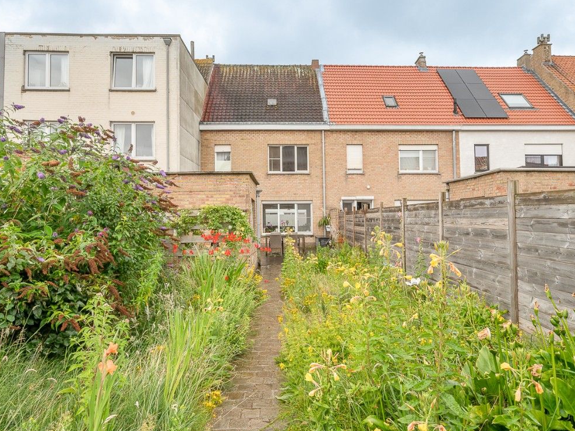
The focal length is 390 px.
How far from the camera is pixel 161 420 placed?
2528 millimetres

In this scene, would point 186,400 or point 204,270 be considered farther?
point 204,270

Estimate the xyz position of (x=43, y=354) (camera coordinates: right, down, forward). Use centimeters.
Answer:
(-205, 116, 312)

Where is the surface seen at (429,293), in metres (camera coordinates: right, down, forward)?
(0.81, 0.45, 2.32)

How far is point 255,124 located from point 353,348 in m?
15.4

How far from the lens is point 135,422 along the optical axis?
2.41m

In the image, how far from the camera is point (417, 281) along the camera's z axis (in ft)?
8.24

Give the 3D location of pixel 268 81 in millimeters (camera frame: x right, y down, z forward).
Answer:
(-1037, -6766, 19459)

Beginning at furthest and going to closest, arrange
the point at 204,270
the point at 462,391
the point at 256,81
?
the point at 256,81 → the point at 204,270 → the point at 462,391

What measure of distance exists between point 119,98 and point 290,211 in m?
8.30

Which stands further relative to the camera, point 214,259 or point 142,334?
point 214,259

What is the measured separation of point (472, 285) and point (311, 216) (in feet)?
40.3

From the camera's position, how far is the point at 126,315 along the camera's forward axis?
11.1 ft

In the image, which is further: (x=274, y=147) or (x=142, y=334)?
(x=274, y=147)

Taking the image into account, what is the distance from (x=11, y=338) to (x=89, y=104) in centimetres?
1321

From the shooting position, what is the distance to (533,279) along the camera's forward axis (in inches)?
149

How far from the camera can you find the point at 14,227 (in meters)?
3.17

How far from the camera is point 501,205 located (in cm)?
434

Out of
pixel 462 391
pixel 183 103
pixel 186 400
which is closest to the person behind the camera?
pixel 462 391

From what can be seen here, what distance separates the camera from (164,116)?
14.1 m

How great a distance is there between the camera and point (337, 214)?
50.8 feet

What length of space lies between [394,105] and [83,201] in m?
17.1

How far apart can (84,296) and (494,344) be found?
3.23 m
